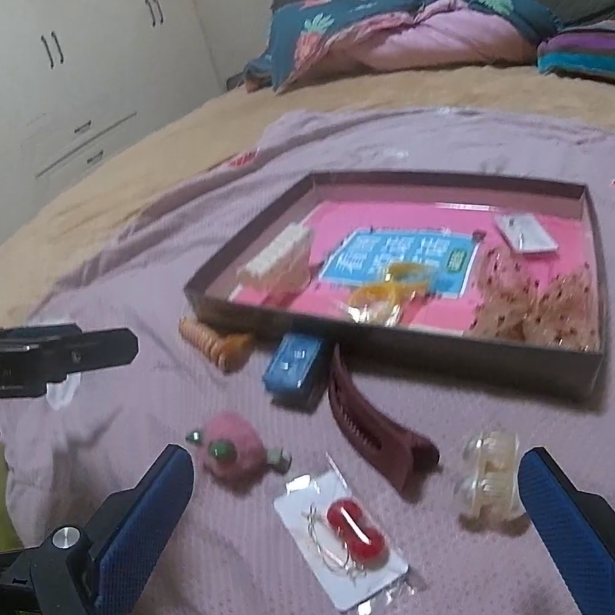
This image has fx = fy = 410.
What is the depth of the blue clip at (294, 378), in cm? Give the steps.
Actual size ≈ 5.0 cm
Edge pixels: (288, 409), (304, 335)
Size in pixels = √((304 − 288)² + (409 − 335)²) = 76 px
Depth = focal length × actual size / size in pixels = 410 × 5.0 / 76 = 27.0 cm
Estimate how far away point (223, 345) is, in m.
0.29
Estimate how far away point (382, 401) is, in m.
0.25
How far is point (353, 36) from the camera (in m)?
1.05
